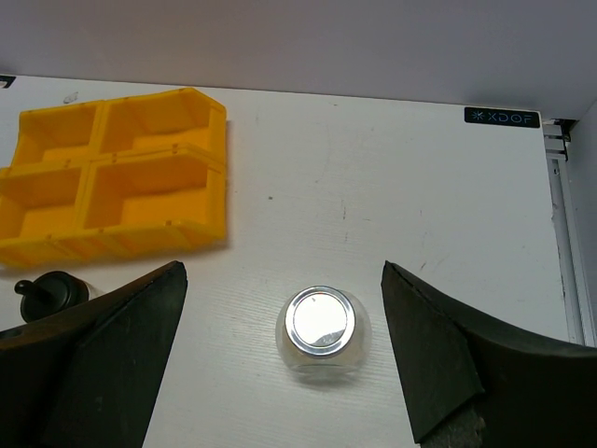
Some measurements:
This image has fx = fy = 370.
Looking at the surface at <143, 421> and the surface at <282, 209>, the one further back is the surface at <282, 209>.
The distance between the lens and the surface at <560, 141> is 56.3 centimetres.
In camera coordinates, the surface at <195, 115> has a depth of 59.6 centimetres.
